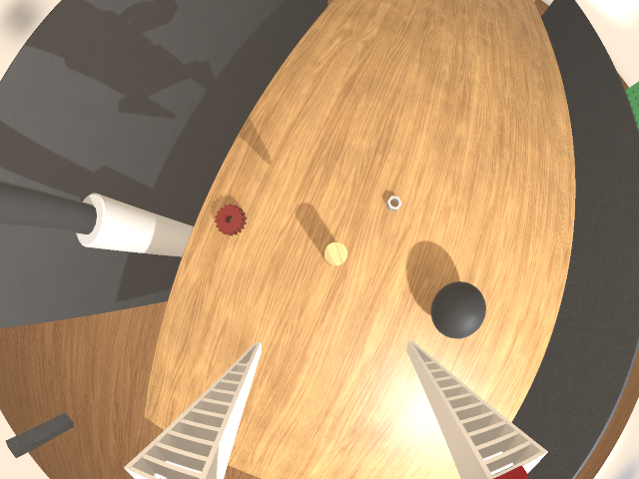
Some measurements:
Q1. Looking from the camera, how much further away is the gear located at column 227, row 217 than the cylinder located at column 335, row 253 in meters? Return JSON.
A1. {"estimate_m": 0.043}

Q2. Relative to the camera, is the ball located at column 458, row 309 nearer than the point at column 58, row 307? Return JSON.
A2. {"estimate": true}

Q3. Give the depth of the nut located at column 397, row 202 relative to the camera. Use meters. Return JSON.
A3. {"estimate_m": 0.295}

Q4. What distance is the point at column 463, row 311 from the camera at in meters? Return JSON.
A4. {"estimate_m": 0.221}

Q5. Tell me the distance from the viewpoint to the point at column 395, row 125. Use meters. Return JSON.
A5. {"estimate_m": 0.311}

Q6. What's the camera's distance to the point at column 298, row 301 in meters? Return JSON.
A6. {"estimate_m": 0.289}

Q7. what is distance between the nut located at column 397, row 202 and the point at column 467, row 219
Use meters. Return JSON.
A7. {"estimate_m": 0.104}

